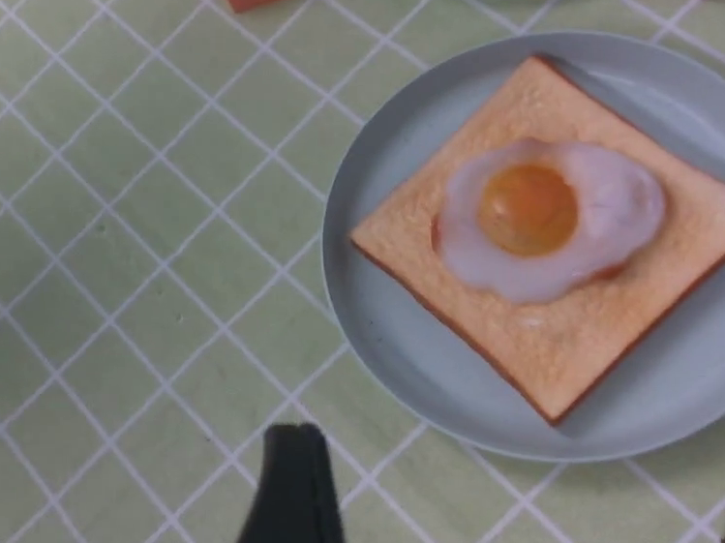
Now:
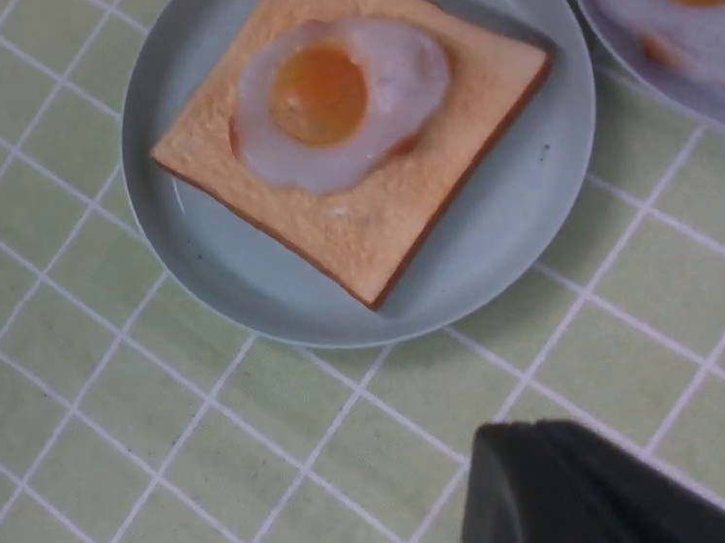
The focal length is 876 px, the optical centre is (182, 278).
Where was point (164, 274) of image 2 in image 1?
[342, 349]
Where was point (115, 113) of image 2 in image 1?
[319, 192]
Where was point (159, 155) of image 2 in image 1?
[357, 237]
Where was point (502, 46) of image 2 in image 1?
[721, 194]
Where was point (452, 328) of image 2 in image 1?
[632, 460]
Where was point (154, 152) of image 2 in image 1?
[353, 234]
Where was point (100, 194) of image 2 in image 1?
[290, 263]
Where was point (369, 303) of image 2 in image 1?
[550, 418]
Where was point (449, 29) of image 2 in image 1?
[668, 168]
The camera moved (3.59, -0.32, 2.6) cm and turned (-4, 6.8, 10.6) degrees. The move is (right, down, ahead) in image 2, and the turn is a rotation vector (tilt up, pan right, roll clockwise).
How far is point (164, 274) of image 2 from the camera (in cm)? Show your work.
Same point in image 1: (342, 349)
Lens distortion: small
With the camera's turn undone = (342, 349) rotated by (4, -6.8, -10.6) degrees = (241, 267)
Parallax in x = 241 − 164 = 77 px
Pixels from centre = 241 − 182 = 59 px
Depth = (focal length × move right − pixels from centre × move ahead) ÷ parallax = (876 × 3.59 − 59 × 2.6) ÷ 77 = (3144.84 − 153.4) ÷ 77 = 2991.44 ÷ 77 = 38.8 cm
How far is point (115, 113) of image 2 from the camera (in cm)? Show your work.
Same point in image 1: (319, 192)
Lens distortion: small
With the camera's turn undone = (319, 192) rotated by (4, -6.8, -10.6) degrees = (192, 117)
Parallax in x = 192 − 115 = 77 px
Pixels from centre = 192 − 182 = 10 px
Depth = (focal length × move right − pixels from centre × move ahead) ÷ parallax = (876 × 3.59 − 10 × 2.6) ÷ 77 = (3144.84 − 26) ÷ 77 = 3118.84 ÷ 77 = 40.5 cm
